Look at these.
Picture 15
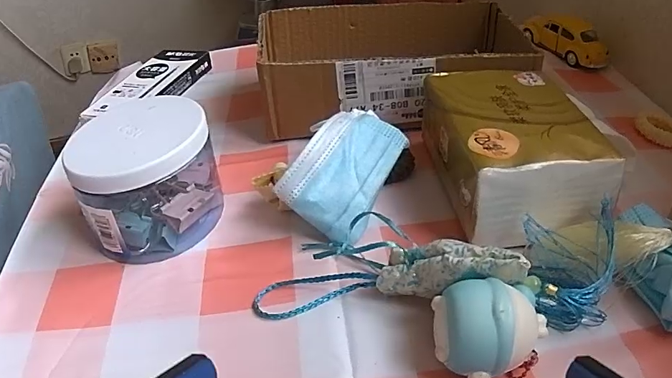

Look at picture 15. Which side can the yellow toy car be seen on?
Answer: right
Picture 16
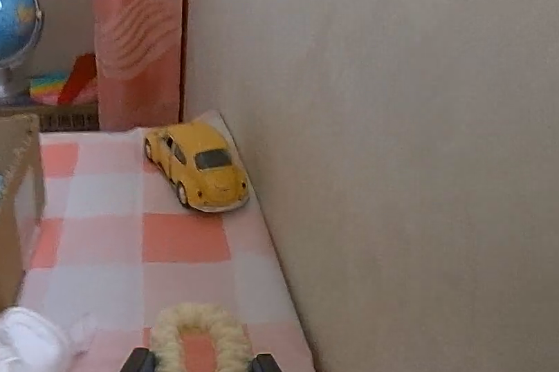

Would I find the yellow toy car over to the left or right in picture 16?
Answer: left
